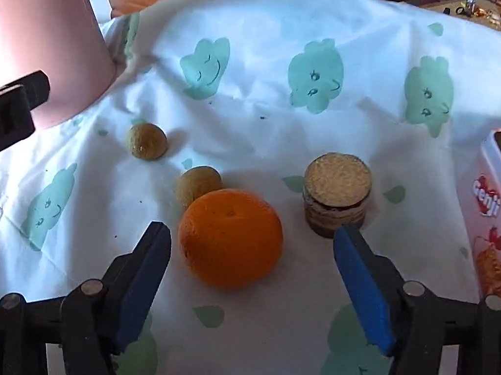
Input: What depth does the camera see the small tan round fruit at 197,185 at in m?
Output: approximately 0.151 metres
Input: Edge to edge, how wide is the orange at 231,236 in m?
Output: approximately 0.043 metres
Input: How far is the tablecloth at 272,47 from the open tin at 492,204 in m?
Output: approximately 0.196 metres
